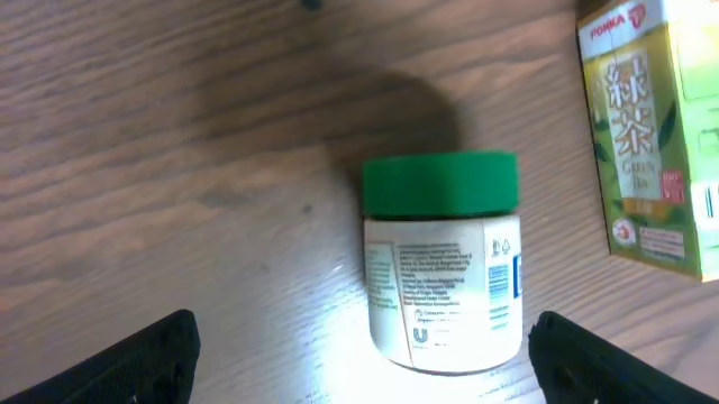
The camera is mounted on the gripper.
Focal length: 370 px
Could you work out how far sideways the hand must move to line up with the small barcode (inches)? Tell me briefly.
From here, 2.1 inches to the right.

My fingers vs the jar: how far apart, left to right (inches)? Tell me briefly.
1.2 inches to the right, approximately.

How far should the end effector advance along its axis to be level with the jar (inches)? Tell me briefly.
1.5 inches ahead.

